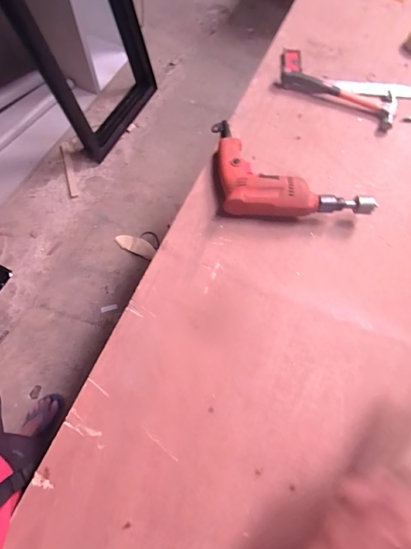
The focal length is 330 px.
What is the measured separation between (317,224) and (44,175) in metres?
1.546

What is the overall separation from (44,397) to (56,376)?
88 mm

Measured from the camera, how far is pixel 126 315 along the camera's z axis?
1.803 feet

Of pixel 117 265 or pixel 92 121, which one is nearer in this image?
pixel 117 265

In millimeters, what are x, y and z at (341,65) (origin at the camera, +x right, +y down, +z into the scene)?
(329, -504, 793)

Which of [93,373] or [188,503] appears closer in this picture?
[188,503]

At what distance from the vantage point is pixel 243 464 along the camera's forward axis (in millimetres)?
472

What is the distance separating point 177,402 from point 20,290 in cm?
122.8

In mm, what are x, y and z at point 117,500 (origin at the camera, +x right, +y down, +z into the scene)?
(-120, 309, 450)

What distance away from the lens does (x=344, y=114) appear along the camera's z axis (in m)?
0.722

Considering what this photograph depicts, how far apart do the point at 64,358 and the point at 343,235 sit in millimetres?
1172

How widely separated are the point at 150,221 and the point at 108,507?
49.93 inches

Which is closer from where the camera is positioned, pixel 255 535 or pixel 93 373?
pixel 255 535

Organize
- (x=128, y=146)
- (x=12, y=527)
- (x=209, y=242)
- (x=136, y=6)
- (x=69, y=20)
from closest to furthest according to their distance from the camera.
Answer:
(x=12, y=527)
(x=209, y=242)
(x=69, y=20)
(x=128, y=146)
(x=136, y=6)

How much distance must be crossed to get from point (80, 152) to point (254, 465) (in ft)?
5.637

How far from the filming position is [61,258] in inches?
59.82

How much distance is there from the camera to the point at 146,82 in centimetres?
186.0

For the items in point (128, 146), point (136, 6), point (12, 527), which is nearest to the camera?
point (12, 527)

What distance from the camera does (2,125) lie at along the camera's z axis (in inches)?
66.58

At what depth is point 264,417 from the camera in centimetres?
49.6

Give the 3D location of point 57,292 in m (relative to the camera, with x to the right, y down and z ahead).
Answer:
(-0.656, 0.082, 1.449)

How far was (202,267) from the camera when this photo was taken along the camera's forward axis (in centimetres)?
58.7

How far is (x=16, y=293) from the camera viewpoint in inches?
56.68
